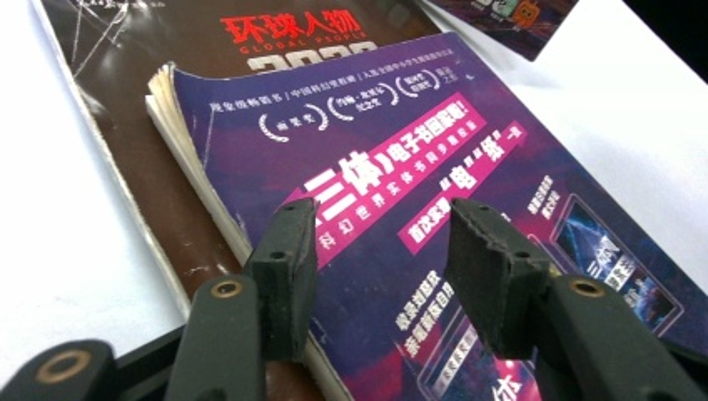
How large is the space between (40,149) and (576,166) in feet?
0.80

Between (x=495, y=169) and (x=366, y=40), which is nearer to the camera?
(x=495, y=169)

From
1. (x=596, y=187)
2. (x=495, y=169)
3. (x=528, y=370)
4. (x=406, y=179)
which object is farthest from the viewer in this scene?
(x=596, y=187)

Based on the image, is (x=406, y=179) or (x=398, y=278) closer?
(x=398, y=278)

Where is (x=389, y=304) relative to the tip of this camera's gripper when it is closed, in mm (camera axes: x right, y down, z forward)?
(2, 26, 5)

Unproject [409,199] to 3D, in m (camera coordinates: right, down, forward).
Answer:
(0.023, 0.000, 0.146)

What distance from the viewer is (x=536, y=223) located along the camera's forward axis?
16.7cm

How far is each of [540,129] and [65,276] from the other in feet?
0.74

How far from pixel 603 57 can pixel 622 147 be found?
0.428 feet

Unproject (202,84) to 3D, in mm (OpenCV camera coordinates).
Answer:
(-53, -41, 126)

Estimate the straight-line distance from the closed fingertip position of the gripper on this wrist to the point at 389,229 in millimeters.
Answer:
21

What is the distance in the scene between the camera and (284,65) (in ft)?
0.56

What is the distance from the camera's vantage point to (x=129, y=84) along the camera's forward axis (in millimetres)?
134

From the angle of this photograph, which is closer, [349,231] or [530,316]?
[530,316]

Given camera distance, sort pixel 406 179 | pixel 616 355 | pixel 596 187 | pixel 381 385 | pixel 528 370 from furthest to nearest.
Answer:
pixel 596 187 → pixel 406 179 → pixel 528 370 → pixel 381 385 → pixel 616 355

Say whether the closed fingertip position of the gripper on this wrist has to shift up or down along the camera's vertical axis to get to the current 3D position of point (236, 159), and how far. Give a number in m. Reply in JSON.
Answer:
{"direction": "up", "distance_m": 0.021}

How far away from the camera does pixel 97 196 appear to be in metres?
0.12

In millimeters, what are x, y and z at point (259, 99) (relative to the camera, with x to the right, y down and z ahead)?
(-36, -39, 140)

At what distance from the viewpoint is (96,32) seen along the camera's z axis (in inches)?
5.49

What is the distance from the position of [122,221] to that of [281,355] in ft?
0.26

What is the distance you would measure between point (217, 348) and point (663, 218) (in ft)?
0.94

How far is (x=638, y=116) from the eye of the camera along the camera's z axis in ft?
0.99

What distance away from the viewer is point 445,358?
0.12 metres

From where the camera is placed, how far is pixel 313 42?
0.614ft

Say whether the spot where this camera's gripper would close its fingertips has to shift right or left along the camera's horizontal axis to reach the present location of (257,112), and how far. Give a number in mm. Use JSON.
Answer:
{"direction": "left", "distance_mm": 45}

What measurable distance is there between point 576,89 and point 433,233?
22.7 centimetres

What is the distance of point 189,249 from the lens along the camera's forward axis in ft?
0.37
